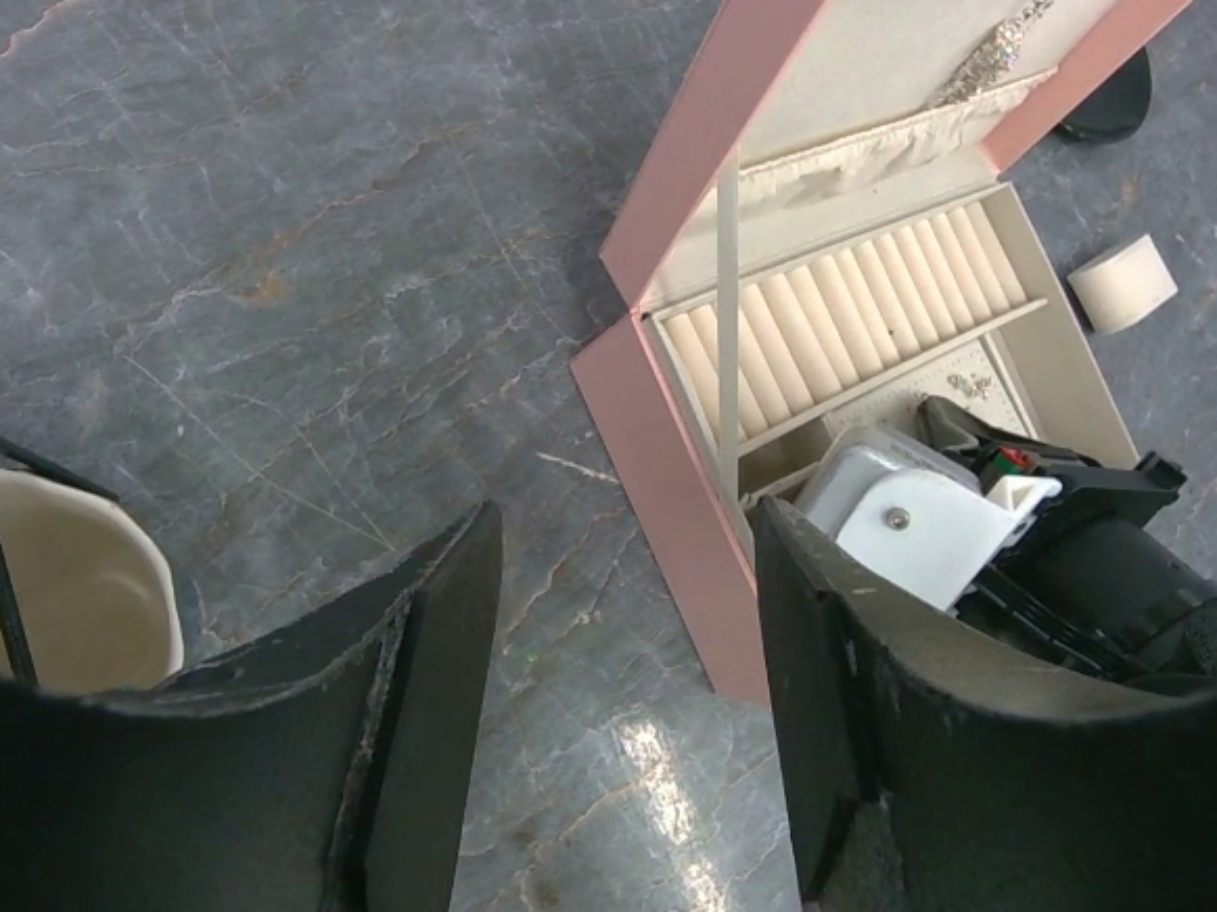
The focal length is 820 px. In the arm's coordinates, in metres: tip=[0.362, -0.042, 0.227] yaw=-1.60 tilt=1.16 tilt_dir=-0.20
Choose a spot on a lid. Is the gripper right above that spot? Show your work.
Lid: at (1011, 44)
Going straight down, the gripper lands at: (445, 577)
Offset right in the picture ~ 0.174 m
Offset up in the picture ~ 0.188 m
Picture right, in the arm's axes = (cos(yaw), sin(yaw)) = (cos(-1.60), sin(-1.60)) = (-0.029, -1.000)
Picture up, in the arm's axes = (-sin(yaw), cos(yaw)) = (1.000, -0.029)
Move = offset right * picture right + offset up * picture up = 0.174 * (-0.029, -1.000) + 0.188 * (1.000, -0.029) = (0.183, -0.179) m
Goal = tip + move = (0.362, -0.042) + (0.183, -0.179) = (0.545, -0.221) m
Distance to move = sqrt(0.183**2 + (-0.179)**2) = 0.256 m
Lined up (within 0.02 m)? 0.256 >= 0.02, so no
